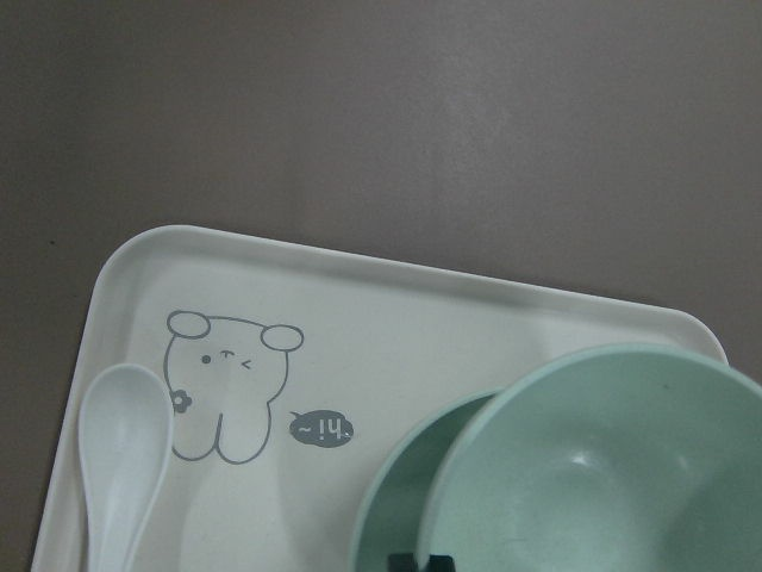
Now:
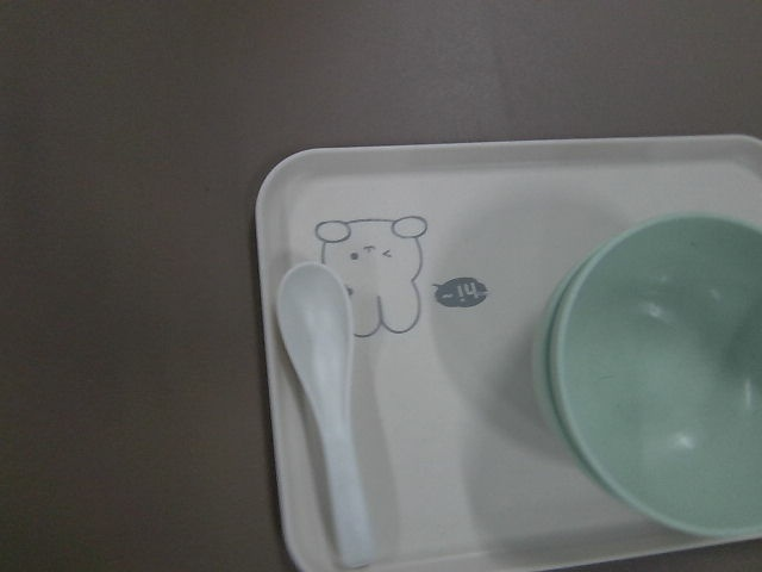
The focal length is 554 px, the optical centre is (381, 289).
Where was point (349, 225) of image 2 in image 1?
[210, 321]
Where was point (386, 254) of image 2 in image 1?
[245, 364]
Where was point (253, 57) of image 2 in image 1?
[153, 104]
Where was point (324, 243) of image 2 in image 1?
[174, 337]
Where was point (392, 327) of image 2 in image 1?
[227, 454]
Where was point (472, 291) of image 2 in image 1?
[335, 429]
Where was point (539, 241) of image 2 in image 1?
[429, 386]
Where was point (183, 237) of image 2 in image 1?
[5, 293]
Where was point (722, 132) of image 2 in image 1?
[660, 305]
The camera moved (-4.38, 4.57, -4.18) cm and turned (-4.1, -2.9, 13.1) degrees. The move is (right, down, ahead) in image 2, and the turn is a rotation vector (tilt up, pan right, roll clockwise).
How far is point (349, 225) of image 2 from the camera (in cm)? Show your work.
Match in image 1: (210, 321)
Lens distortion: small
Without the rotation = (210, 321) rotated by (4.1, 2.9, -13.1) degrees = (248, 316)
Parallax in x = 248 − 349 = -101 px
Pixels from centre = 248 − 381 = -133 px
Depth = (focal length × move right − pixels from centre × move ahead) / parallax = (554 × (-4.38) − (-133) × (-4.18)) / (-101) = (-2426.52 − 555.94) / (-101) = -2982.46 / (-101) = 29.5 cm
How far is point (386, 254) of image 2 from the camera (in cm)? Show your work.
Match in image 1: (245, 364)
Lens distortion: small
Without the rotation = (245, 364) rotated by (4.1, 2.9, -13.1) degrees = (291, 349)
Parallax in x = 291 − 386 = -95 px
Pixels from centre = 291 − 381 = -90 px
Depth = (focal length × move right − pixels from centre × move ahead) / parallax = (554 × (-4.38) − (-90) × (-4.18)) / (-95) = (-2426.52 − 376.2) / (-95) = -2802.72 / (-95) = 29.5 cm
